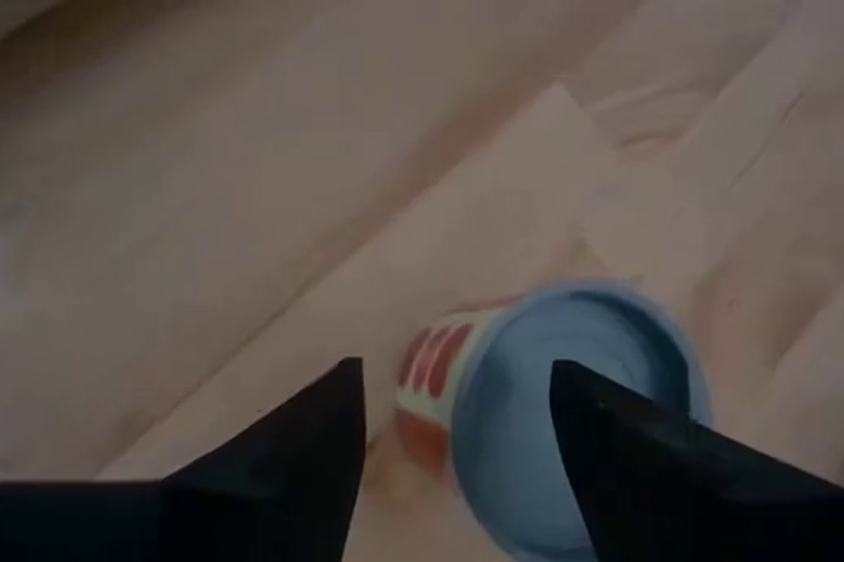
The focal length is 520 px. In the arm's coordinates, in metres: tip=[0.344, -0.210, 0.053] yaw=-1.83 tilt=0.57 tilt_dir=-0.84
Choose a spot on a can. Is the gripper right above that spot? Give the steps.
Can: pixel (521, 406)
Where the gripper would land: (461, 385)
Error right in the picture: about 0.014 m
Error up in the picture: about -0.006 m
Picture right, in the arm's axes = (cos(yaw), sin(yaw)) = (cos(-1.83), sin(-1.83)) = (-0.256, -0.967)
Picture up, in the arm's axes = (-sin(yaw), cos(yaw)) = (0.967, -0.256)
Move = error right * picture right + error up * picture up = 0.014 * (-0.256, -0.967) + (-0.006) * (0.967, -0.256) = (-0.009, -0.012) m
Goal = tip + move = (0.344, -0.210) + (-0.009, -0.012) = (0.335, -0.222) m
Length of the move = sqrt((-0.009)^2 + (-0.012)^2) = 0.015 m
Lined up (within 0.02 m)? 0.015 < 0.02, so yes
